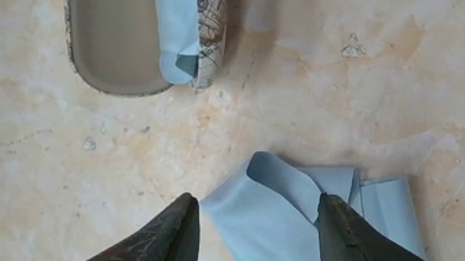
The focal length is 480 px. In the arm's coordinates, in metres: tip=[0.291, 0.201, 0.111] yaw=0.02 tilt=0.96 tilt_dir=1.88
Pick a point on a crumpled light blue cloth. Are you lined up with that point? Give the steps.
Crumpled light blue cloth: at (273, 244)
Spot straight below the gripper: (334, 184)
Error right in the image ~ -0.028 m
Error up in the image ~ -0.028 m
Image right, in the arm's axes = (cos(yaw), sin(yaw)) = (cos(0.02), sin(0.02)) = (1.000, 0.020)
Image up, in the arm's axes = (-sin(yaw), cos(yaw)) = (-0.020, 1.000)
Move = error right * image right + error up * image up = -0.028 * (1.000, 0.020) + (-0.028) * (-0.020, 1.000) = (-0.027, -0.029) m
Goal = tip + move = (0.291, 0.201) + (-0.027, -0.029) = (0.264, 0.172) m
Distance to move = sqrt((-0.027)**2 + (-0.029)**2) = 0.040 m
Lined up (within 0.02 m)? 0.040 >= 0.02, so no
